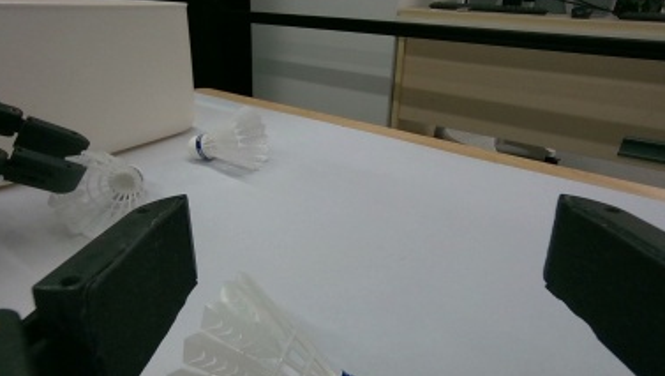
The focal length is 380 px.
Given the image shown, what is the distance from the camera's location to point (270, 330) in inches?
7.96

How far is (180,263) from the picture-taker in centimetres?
8.6

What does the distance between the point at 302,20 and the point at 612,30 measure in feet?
3.179

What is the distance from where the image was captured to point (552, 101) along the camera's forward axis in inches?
50.22

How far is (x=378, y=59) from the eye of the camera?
4.988 ft

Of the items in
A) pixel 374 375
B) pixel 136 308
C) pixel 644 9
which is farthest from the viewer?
pixel 644 9

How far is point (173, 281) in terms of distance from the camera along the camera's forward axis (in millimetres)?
83

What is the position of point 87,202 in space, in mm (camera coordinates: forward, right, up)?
(273, -174, -10)

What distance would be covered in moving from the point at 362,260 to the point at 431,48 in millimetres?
1345

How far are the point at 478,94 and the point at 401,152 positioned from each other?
3.627 ft

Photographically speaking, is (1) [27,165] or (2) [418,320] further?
(1) [27,165]

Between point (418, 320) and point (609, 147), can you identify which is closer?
point (418, 320)

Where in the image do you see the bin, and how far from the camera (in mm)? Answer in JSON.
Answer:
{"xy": [78, 60], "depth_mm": 348}

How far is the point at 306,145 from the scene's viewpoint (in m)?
0.457

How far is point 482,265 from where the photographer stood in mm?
260

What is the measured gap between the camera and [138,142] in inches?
16.86

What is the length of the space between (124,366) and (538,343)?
205 mm

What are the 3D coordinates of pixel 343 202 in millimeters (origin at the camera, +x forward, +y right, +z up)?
(336, 9, -12)
